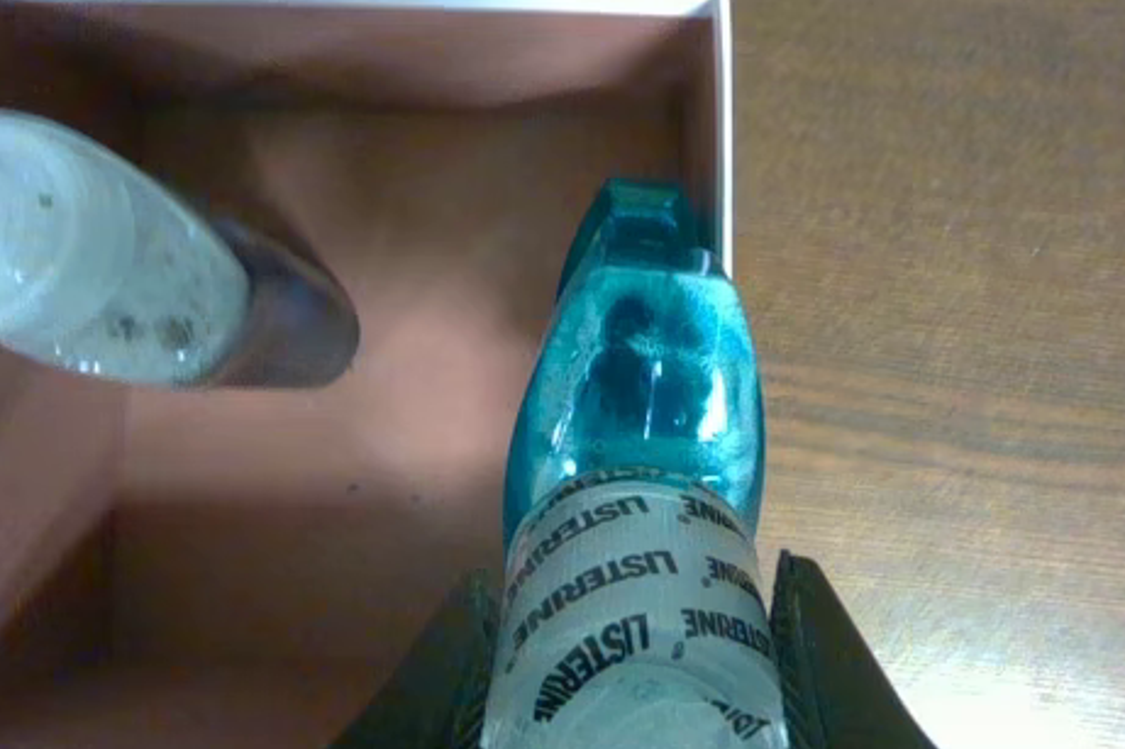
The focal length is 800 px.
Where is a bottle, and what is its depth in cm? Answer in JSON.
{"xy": [23, 237], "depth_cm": 15.8}
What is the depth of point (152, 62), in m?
0.238
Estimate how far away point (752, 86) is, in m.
0.281
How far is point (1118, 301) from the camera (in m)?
0.275
